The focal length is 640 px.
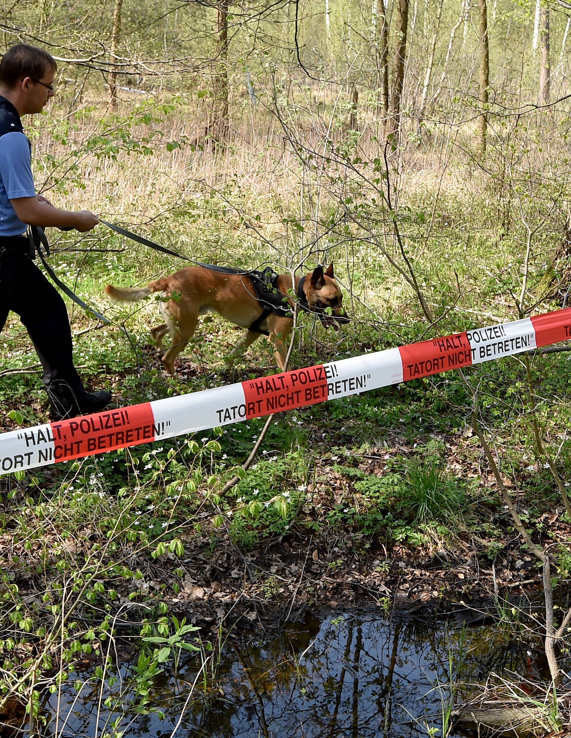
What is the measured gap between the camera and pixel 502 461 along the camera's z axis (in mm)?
4797

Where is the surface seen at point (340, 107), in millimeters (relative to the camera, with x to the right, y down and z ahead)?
(443, -2095, 5176)

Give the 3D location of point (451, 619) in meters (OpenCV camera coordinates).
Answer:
(0.93, 1.40, 3.62)

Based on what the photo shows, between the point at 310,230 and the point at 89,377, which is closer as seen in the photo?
the point at 89,377

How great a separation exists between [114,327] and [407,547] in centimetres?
343

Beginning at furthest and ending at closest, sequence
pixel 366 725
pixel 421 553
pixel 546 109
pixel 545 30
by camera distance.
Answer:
pixel 545 30 → pixel 546 109 → pixel 421 553 → pixel 366 725

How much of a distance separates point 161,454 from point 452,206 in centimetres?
702

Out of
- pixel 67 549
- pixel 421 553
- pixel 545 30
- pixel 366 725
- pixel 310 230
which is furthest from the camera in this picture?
pixel 545 30

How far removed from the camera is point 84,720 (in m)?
2.73

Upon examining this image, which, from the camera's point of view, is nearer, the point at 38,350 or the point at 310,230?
the point at 38,350

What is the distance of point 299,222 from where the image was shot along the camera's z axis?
19.8 ft

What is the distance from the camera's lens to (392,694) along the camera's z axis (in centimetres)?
300

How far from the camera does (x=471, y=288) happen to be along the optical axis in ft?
24.6

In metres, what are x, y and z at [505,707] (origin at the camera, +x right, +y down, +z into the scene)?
(0.95, 1.46, 2.78)

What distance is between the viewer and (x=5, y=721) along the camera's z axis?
8.83 feet

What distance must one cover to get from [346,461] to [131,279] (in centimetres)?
356

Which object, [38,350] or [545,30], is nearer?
[38,350]

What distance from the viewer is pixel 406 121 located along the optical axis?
570 cm

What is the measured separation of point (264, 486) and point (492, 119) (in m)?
7.45

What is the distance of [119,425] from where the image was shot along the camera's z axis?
10.2ft

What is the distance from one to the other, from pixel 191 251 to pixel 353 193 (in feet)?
11.7

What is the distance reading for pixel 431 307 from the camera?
6.60 m

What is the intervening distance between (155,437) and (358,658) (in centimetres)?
152
